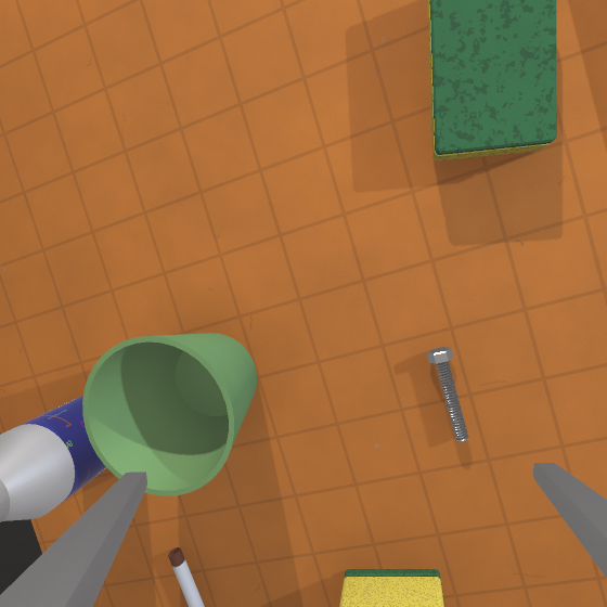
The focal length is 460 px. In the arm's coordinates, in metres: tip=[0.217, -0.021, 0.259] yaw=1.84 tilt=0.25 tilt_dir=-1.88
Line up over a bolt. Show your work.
Bolt: at (449, 390)
Going straight down, the gripper lands at: (375, 340)
Gap right in the picture ≈ 0.044 m
Gap up in the picture ≈ -0.029 m
Picture right, in the arm's axes = (cos(yaw), sin(yaw)) = (cos(1.84), sin(1.84)) = (-0.266, 0.964)
Picture up, in the arm's axes = (-sin(yaw), cos(yaw)) = (-0.964, -0.266)
Move = gap right × picture right + gap up × picture up = 0.044 × (-0.266, 0.964) + (-0.029) × (-0.964, -0.266) = (0.016, 0.050) m
Goal = tip + move = (0.217, -0.021) + (0.016, 0.050) = (0.233, 0.029) m
Length of the move = √(0.016² + 0.050²) = 0.052 m
Lined up before moving (within 0.02 m)? 0.052 ≥ 0.02, so no
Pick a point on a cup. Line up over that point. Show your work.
Cup: at (169, 408)
Going straight down, the gripper lands at: (375, 340)
Gap right in the picture ≈ -0.132 m
Gap up in the picture ≈ -0.045 m
Picture right, in the arm's axes = (cos(yaw), sin(yaw)) = (cos(1.84), sin(1.84)) = (-0.266, 0.964)
Picture up, in the arm's axes = (-sin(yaw), cos(yaw)) = (-0.964, -0.266)
Move = gap right × picture right + gap up × picture up = -0.132 × (-0.266, 0.964) + (-0.045) × (-0.964, -0.266) = (0.078, -0.115) m
Goal = tip + move = (0.217, -0.021) + (0.078, -0.115) = (0.295, -0.136) m
Length of the move = √(0.078² + (-0.115)²) = 0.139 m
Lined up before moving (within 0.02 m)? 0.139 ≥ 0.02, so no
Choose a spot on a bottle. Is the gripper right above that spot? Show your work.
Bottle: at (46, 462)
Going straight down, the gripper lands at: (375, 340)
Gap right in the picture ≈ -0.170 m
Gap up in the picture ≈ -0.054 m
Picture right, in the arm's axes = (cos(yaw), sin(yaw)) = (cos(1.84), sin(1.84)) = (-0.266, 0.964)
Picture up, in the arm's axes = (-sin(yaw), cos(yaw)) = (-0.964, -0.266)
Move = gap right × picture right + gap up × picture up = -0.170 × (-0.266, 0.964) + (-0.054) × (-0.964, -0.266) = (0.097, -0.150) m
Goal = tip + move = (0.217, -0.021) + (0.097, -0.150) = (0.314, -0.171) m
Length of the move = √(0.097² + (-0.150)²) = 0.179 m
Lined up (within 0.02 m)? 0.179 ≥ 0.02, so no
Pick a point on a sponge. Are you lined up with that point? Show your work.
Sponge: at (492, 76)
Going straight down, the gripper lands at: (375, 340)
Gap right in the picture ≈ 0.061 m
Gap up in the picture ≈ 0.141 m
Picture right, in the arm's axes = (cos(yaw), sin(yaw)) = (cos(1.84), sin(1.84)) = (-0.266, 0.964)
Picture up, in the arm's axes = (-sin(yaw), cos(yaw)) = (-0.964, -0.266)
Move = gap right × picture right + gap up × picture up = 0.061 × (-0.266, 0.964) + 0.141 × (-0.964, -0.266) = (-0.152, 0.021) m
Goal = tip + move = (0.217, -0.021) + (-0.152, 0.021) = (0.065, 0.000) m
Length of the move = √((-0.152)² + 0.021²) = 0.153 m
Lined up (within 0.02 m)? 0.153 ≥ 0.02, so no
